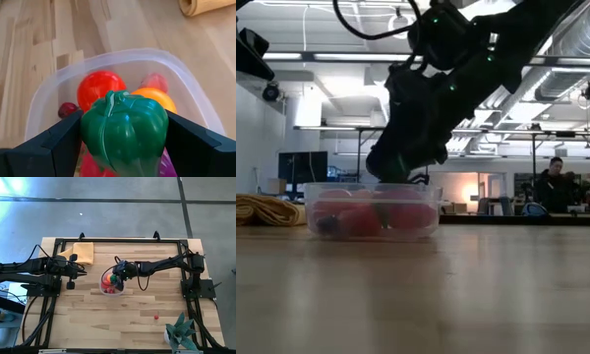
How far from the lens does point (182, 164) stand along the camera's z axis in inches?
3.16

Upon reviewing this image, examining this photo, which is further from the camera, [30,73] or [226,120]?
[30,73]

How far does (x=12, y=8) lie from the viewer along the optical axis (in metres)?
0.316

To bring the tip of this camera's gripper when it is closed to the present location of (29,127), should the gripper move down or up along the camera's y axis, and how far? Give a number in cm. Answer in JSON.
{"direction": "down", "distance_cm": 3.0}

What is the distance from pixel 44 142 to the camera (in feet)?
0.201

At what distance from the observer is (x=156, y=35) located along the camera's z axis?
0.232 meters

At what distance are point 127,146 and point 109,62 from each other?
0.162m

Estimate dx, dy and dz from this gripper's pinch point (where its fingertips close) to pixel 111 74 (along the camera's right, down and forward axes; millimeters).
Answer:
(-10, -33, 52)

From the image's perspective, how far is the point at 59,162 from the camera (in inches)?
2.53

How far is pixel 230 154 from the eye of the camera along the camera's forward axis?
5.5 cm

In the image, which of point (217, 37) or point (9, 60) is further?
point (9, 60)

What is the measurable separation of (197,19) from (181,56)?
0.228ft

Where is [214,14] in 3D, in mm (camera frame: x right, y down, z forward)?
(137, -106, 235)

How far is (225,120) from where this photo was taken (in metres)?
0.170

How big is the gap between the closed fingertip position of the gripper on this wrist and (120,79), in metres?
0.061

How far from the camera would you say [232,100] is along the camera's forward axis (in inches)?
7.04

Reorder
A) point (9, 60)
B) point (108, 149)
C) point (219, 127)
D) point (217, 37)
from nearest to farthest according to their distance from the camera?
point (108, 149), point (219, 127), point (217, 37), point (9, 60)

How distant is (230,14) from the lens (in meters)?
0.231

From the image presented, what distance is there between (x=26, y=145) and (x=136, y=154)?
4.8cm

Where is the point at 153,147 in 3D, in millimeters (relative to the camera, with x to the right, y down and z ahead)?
(17, 28, 77)

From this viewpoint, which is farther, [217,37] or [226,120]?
[217,37]

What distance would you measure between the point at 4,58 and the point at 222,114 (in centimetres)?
32.1

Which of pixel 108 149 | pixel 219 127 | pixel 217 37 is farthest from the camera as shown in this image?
pixel 217 37

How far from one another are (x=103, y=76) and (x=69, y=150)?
9.3 centimetres

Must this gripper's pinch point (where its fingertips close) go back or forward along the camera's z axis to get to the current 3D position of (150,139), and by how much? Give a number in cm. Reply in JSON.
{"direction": "back", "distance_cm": 3.3}

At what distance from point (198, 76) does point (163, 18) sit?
106 mm

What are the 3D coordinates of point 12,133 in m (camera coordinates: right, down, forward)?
(-0.134, 0.058, 0.194)
